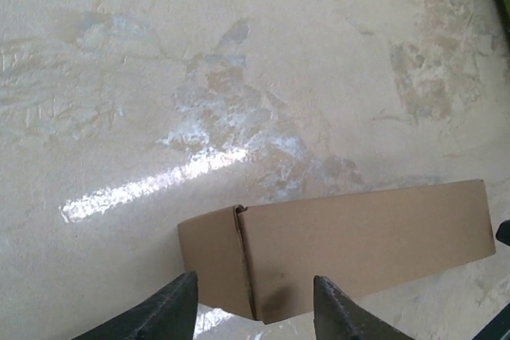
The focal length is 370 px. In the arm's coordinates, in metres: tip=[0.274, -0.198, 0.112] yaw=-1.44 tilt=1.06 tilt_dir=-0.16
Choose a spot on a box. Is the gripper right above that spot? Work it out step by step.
Box: at (256, 256)
Where the gripper would land: (243, 282)
Offset right in the image ≈ 0.004 m
Offset up in the image ≈ 0.011 m
Image right, in the arm's axes = (cos(yaw), sin(yaw)) = (cos(-1.44), sin(-1.44)) = (0.130, -0.991)
Image up, in the arm's axes = (-sin(yaw), cos(yaw)) = (0.991, 0.130)
Move = offset right * image right + offset up * image up = 0.004 * (0.130, -0.991) + 0.011 * (0.991, 0.130) = (0.011, -0.003) m
Target = tip + move = (0.274, -0.198) + (0.011, -0.003) = (0.285, -0.201) m
Length of the move = sqrt(0.011^2 + (-0.003)^2) = 0.011 m
Lined up (within 0.02 m)? 0.011 < 0.02, so yes
